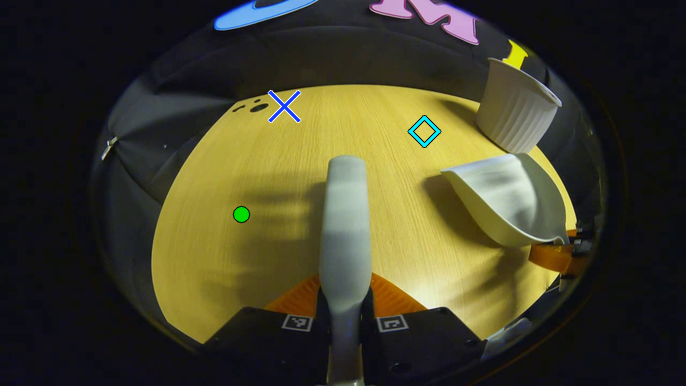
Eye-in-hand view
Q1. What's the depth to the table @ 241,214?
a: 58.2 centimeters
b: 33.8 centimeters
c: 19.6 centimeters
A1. c

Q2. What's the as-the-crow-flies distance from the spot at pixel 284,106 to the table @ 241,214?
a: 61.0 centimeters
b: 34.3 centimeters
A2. b

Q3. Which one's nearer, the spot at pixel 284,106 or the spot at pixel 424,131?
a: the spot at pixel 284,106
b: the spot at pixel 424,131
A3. b

